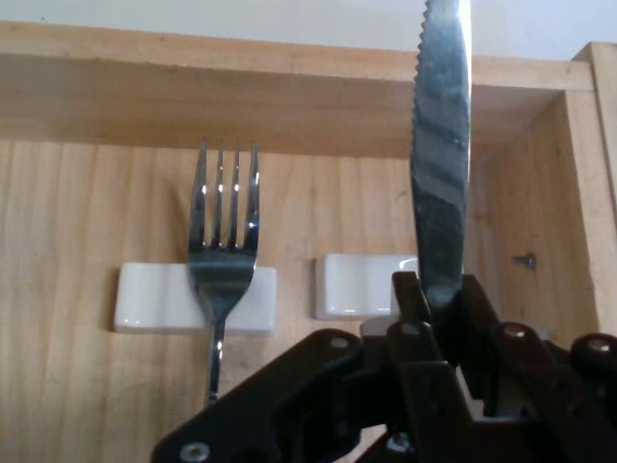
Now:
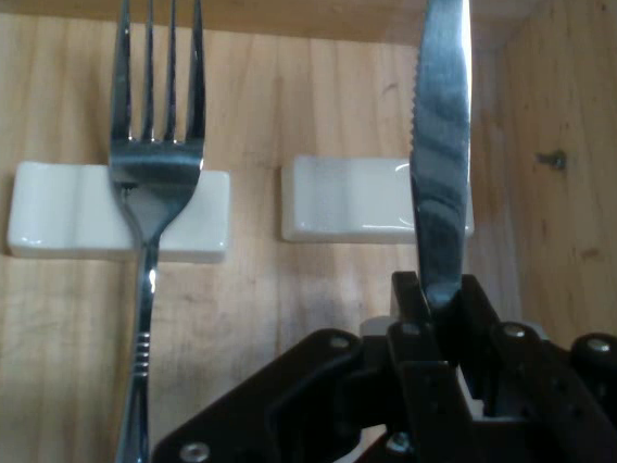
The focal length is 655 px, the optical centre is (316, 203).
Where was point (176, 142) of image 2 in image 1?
[236, 249]
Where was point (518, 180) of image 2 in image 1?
[503, 271]
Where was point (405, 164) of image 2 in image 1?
[412, 260]
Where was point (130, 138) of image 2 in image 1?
[204, 246]
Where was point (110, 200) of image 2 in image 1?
[188, 290]
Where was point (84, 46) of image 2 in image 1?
[167, 168]
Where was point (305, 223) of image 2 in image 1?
[334, 307]
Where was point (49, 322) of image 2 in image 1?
[141, 383]
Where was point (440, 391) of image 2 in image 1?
on the gripper
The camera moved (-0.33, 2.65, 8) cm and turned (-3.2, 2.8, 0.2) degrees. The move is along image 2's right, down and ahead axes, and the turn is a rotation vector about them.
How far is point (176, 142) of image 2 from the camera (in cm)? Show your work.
In image 1: (236, 249)
Lens distortion: small
Without the rotation = (236, 249) rotated by (3.2, -2.8, -0.2) degrees = (204, 213)
Parallax in y = 213 - 142 = 71 px
Pixels from centre = 213 - 203 = 10 px
Depth = (focal length · move down - pixels from centre · move ahead) / parallax = (655 · 2.65 - 10 · 8) / 71 = (1735.75 - 80) / 71 = 1655.75 / 71 = 23.3 cm
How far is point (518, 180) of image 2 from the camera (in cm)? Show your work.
In image 1: (503, 271)
Lens distortion: small
Without the rotation = (503, 271) rotated by (3.2, -2.8, -0.2) degrees = (468, 233)
Parallax in y = 233 - 180 = 53 px
Pixels from centre = 233 - 203 = 30 px
Depth = (focal length · move down - pixels from centre · move ahead) / parallax = (655 · 2.65 - 30 · 8) / 53 = (1735.75 - 240) / 53 = 1495.75 / 53 = 28.2 cm
